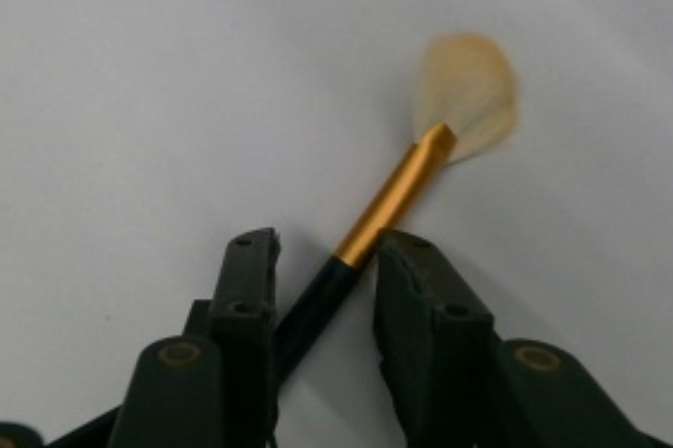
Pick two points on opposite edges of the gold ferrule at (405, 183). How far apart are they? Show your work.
Actual size ≈ 3.6 cm
Edge pixels: (344, 262), (449, 128)
Size in the image = √((449 − 344)² + (262 − 128)²) = 170 px
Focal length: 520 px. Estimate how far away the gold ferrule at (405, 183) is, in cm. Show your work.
Depth = focal length × actual size ÷ size in the image = 520 × 3.6 ÷ 170 = 11.0 cm
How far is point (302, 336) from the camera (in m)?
0.107
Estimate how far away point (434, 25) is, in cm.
11.6
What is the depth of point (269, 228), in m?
0.110
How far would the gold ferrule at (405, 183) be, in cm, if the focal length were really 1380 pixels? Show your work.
Depth = focal length × actual size ÷ size in the image = 1380 × 3.6 ÷ 170 = 29.2 cm
